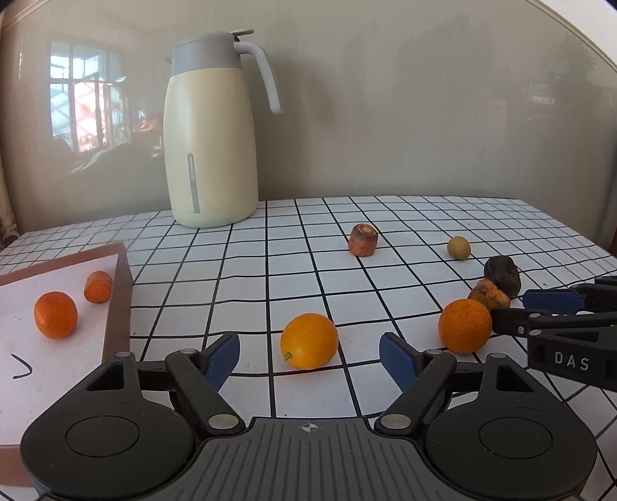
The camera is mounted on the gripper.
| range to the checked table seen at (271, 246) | 33.0 cm |
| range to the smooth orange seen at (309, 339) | 16.1 cm |
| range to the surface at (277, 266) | 29.0 cm |
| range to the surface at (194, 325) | 21.0 cm |
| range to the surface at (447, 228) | 37.9 cm |
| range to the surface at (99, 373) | 6.9 cm |
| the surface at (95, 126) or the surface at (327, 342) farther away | the surface at (95, 126) |
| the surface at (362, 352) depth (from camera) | 18.6 cm |
